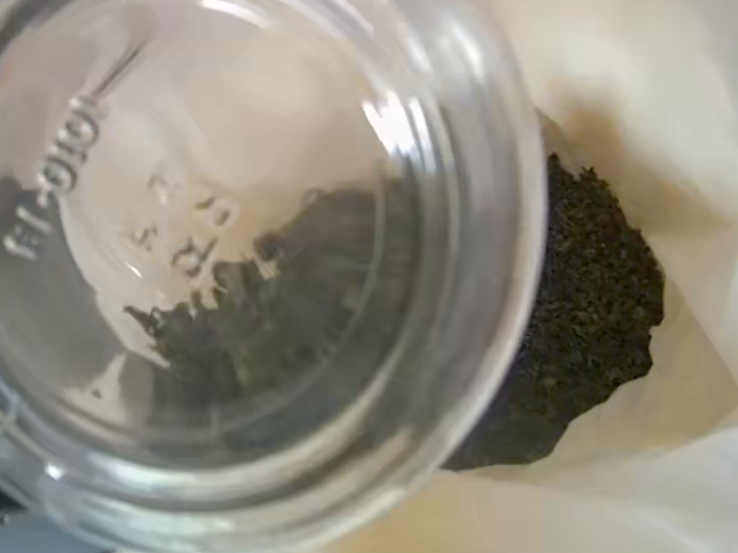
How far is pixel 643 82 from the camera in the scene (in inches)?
13.64

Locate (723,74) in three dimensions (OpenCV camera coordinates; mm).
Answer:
(114, -66, 281)

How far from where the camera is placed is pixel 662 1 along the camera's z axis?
0.969ft

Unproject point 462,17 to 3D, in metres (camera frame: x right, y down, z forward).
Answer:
(0.009, -0.026, 0.082)

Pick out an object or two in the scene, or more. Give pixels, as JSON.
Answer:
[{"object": "clear glass jar", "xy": [204, 203]}]

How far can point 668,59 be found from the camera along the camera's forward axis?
0.317 m

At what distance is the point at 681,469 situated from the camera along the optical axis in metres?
0.202

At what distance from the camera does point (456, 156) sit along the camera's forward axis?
0.285 feet

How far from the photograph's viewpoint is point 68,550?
0.121 m

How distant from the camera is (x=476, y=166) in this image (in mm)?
87

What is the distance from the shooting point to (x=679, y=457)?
0.680 feet
